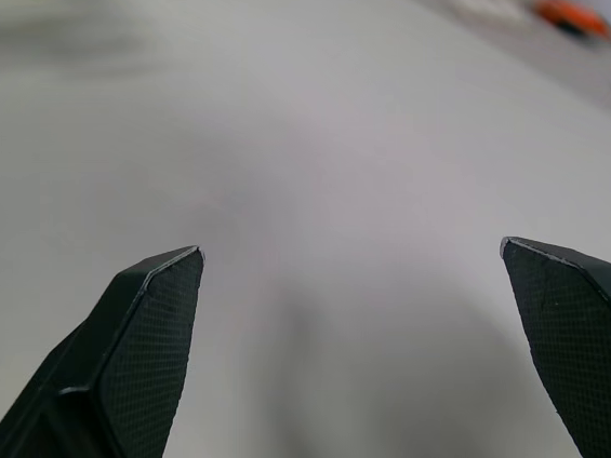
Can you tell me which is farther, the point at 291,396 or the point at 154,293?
the point at 291,396

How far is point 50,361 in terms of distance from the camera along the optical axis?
0.197ft

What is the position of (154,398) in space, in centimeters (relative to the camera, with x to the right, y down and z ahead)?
(-2.6, 2.9, 7.2)

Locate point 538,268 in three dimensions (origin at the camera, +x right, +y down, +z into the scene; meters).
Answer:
(0.048, 0.008, 0.086)

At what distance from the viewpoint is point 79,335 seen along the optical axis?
0.063 metres

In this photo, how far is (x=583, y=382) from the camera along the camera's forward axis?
0.232 feet

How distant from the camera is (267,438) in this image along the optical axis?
120mm

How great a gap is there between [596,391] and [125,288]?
0.259ft

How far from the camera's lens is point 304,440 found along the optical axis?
12.3 centimetres

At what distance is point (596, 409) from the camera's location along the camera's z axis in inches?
2.66

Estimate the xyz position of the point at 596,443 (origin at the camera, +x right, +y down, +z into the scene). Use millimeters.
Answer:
(47, 35, 67)

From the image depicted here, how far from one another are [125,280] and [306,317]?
0.280ft

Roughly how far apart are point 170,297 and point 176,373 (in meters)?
0.016

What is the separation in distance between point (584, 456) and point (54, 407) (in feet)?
0.269

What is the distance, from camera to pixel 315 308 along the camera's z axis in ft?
0.500

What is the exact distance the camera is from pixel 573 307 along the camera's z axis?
0.241 ft

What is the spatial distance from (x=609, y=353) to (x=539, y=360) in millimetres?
22

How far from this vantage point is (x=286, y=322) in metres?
0.147

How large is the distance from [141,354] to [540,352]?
7.6cm
